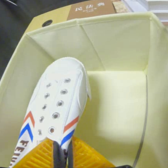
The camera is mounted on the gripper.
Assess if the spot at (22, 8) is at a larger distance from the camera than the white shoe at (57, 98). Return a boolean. true
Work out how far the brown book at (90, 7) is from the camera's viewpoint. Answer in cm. 39.2 cm
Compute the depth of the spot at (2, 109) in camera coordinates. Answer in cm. 15.2 cm
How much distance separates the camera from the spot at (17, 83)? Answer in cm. 17.7 cm
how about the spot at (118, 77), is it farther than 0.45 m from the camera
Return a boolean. false
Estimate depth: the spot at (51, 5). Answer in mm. 656 mm
